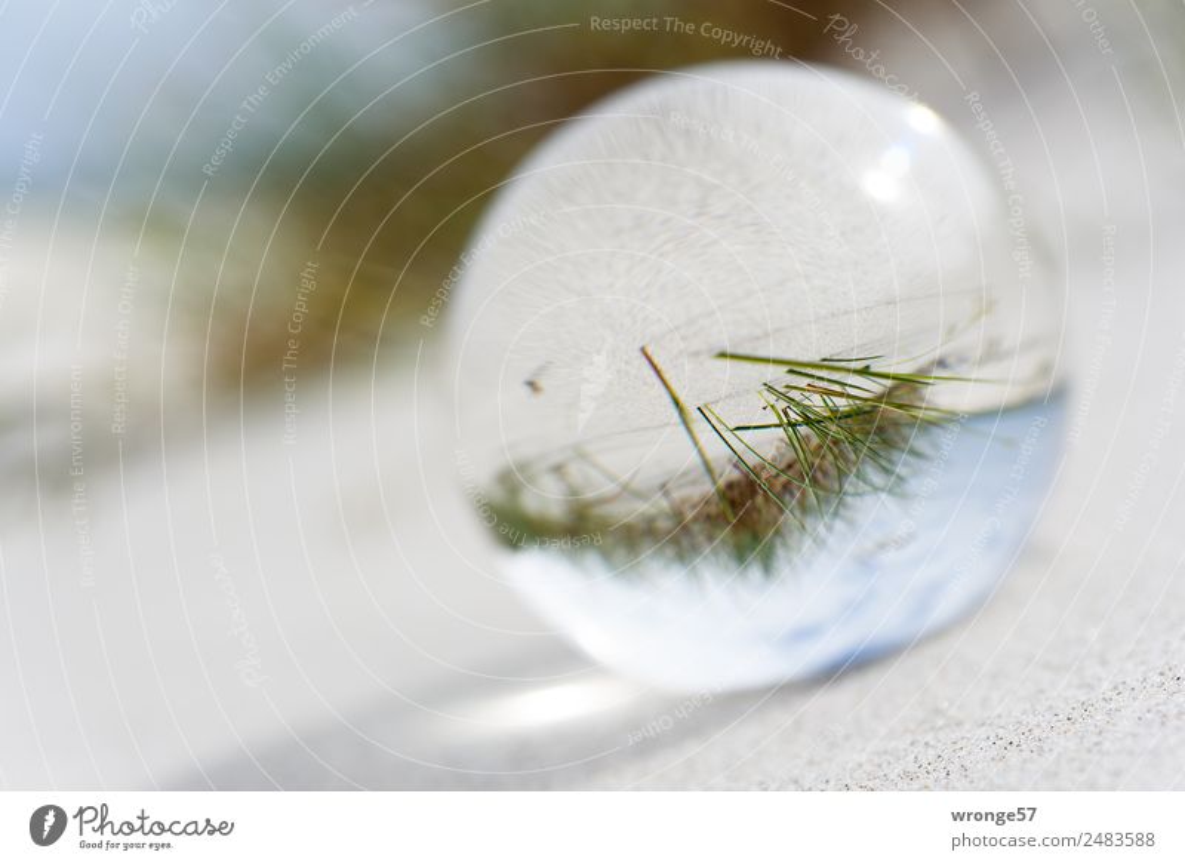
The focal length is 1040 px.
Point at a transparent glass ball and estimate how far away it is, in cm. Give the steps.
Pixel: (756, 377)
Endpoints: (693, 688), (813, 70)
Apparent size = sqrt((813 - 693)^2 + (688 - 70)^2) = 630 px
Physical size: about 8.0 cm
Distance = focal length * physical size / apparent size = 1040 * 8.0 / 630 = 13.2 cm
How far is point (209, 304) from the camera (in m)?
0.133
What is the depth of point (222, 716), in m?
0.137
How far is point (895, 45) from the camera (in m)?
0.139
